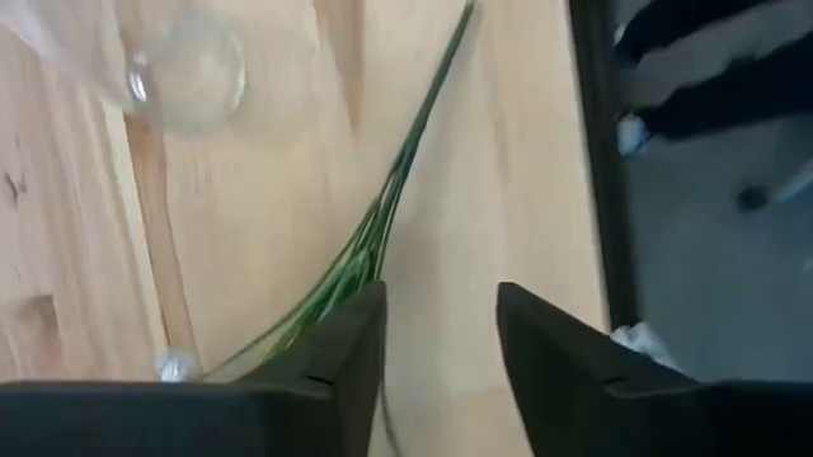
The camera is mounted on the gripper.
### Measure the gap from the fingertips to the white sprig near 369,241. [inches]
Estimated at 4.0 in.

